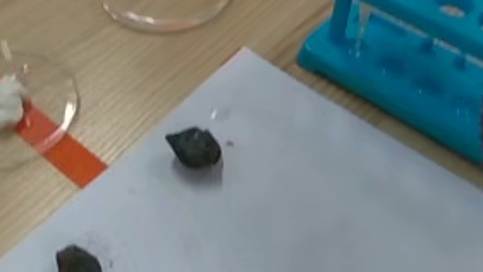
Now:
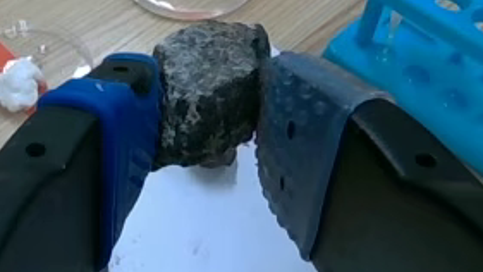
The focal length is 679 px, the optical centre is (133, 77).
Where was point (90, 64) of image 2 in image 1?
[73, 79]
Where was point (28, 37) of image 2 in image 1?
[10, 58]
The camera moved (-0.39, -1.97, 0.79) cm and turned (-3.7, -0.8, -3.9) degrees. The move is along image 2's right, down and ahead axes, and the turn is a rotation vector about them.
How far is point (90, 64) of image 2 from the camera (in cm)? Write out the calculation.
In image 1: (73, 79)
Lens distortion: small
Without the rotation = (73, 79) rotated by (3.7, 0.8, 3.9) degrees = (84, 31)
Shift in y = 31 - 64 = -33 px
Pixels from centre = 31 - 77 = -46 px
Depth = (focal length × move down - pixels from centre × move ahead) / shift = (679 × (-1.97) - (-46) × 0.79) / (-33) = (-1337.63 - (-36.34)) / (-33) = -1301.29 / (-33) = 39.4 cm
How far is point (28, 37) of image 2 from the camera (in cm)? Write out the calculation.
In image 1: (10, 58)
Lens distortion: small
Without the rotation = (10, 58) rotated by (3.7, 0.8, 3.9) degrees = (22, 6)
Shift in y = 6 - 37 = -31 px
Pixels from centre = 6 - 77 = -71 px
Depth = (focal length × move down - pixels from centre × move ahead) / shift = (679 × (-1.97) - (-71) × 0.79) / (-31) = (-1337.63 - (-56.09)) / (-31) = -1281.54 / (-31) = 41.3 cm
